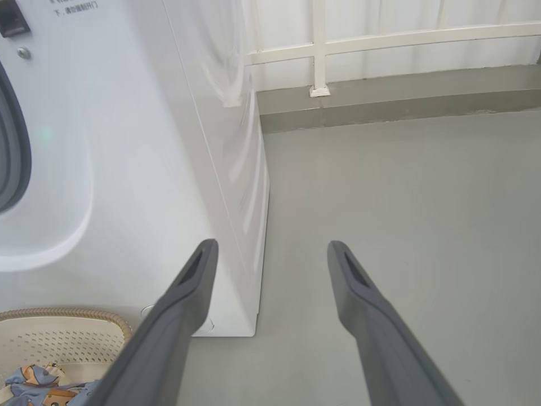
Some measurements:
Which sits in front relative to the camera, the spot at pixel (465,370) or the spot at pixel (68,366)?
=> the spot at pixel (465,370)
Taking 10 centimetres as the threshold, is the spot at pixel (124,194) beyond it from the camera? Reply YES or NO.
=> YES
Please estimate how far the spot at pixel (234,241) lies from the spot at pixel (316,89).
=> 78.6 centimetres
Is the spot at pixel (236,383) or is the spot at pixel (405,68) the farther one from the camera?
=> the spot at pixel (405,68)
